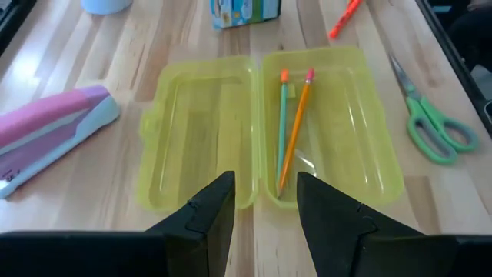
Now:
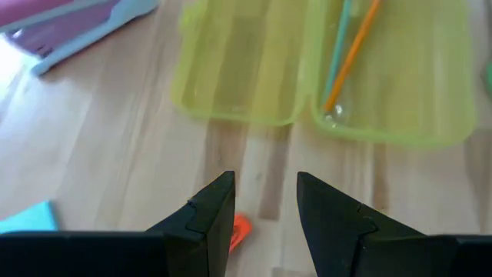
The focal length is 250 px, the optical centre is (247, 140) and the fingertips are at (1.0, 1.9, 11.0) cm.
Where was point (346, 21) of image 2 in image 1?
[285, 105]
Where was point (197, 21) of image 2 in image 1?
[157, 122]
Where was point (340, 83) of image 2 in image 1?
[289, 161]
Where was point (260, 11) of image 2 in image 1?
[211, 106]
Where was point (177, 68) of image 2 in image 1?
[142, 169]
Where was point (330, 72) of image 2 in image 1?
[279, 153]
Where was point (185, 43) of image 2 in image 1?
[147, 145]
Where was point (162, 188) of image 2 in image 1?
out of view
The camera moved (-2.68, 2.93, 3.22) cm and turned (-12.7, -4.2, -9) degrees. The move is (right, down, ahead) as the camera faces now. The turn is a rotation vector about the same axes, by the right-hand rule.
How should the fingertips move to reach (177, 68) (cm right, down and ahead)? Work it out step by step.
Same point in image 1: (142, 169)
Lens distortion: small
Without the rotation = (142, 169) rotated by (12.7, 4.2, 9) degrees = (164, 98)
Shift in y = 98 − 68 = 30 px
Pixels from centre = 98 − 140 = -42 px
Depth = (focal length × move down − pixels from centre × move ahead) ÷ shift = (250 × 2.93 − (-42) × 3.22) ÷ 30 = (732.5 − (-135.24)) ÷ 30 = 867.74 ÷ 30 = 28.9 cm
Right of the camera ≈ -8.1 cm
Down from the camera ≈ -8.5 cm
Offset = (right, down, depth) − fingertips = (-8.1, -8.5, 28.9) − (1.0, 1.9, 11.0) = (-9.1, -10.4, 17.9) cm
Between the fingers? no
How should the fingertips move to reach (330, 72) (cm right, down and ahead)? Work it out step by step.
Same point in image 1: (279, 153)
Lens distortion: small
Without the rotation = (279, 153) rotated by (12.7, 4.2, 9) degrees = (300, 104)
Shift in y = 104 − 72 = 32 px
Pixels from centre = 104 − 140 = -36 px
Depth = (focal length × move down − pixels from centre × move ahead) ÷ shift = (250 × 2.93 − (-36) × 3.22) ÷ 32 = (732.5 − (-115.92)) ÷ 32 = 848.42 ÷ 32 = 26.5 cm
Right of the camera = (x − centre x) × depth ÷ focal length = (330 − 247) × 26.5 ÷ 250 = 8.8 cm
Down from the camera = (y − centre y) × depth ÷ focal length = (72 − 140) × 26.5 ÷ 250 = -7.2 cm
Offset = (right, down, depth) − fingertips = (8.8, -7.2, 26.5) − (1.0, 1.9, 11.0) = (7.8, -9.1, 15.5) cm
Between the fingers? no
